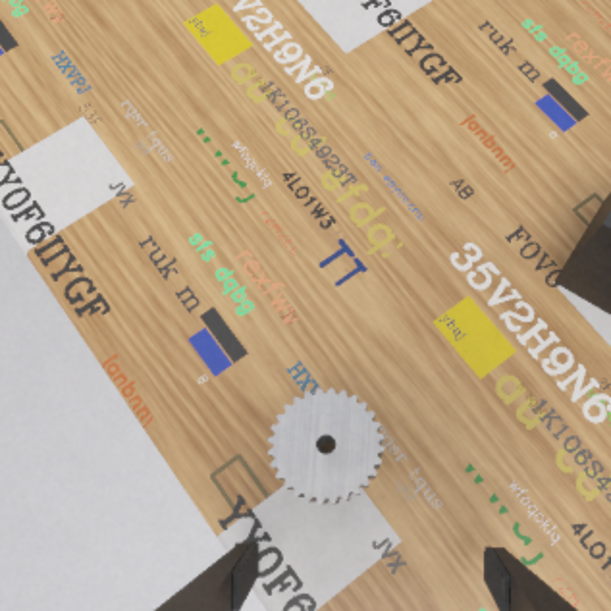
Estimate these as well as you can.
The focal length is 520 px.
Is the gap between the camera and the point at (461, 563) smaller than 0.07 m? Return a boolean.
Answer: false
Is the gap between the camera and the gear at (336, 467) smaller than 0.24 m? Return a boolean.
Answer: true
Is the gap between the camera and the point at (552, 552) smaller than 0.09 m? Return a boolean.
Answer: false
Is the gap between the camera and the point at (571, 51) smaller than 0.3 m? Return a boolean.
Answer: true
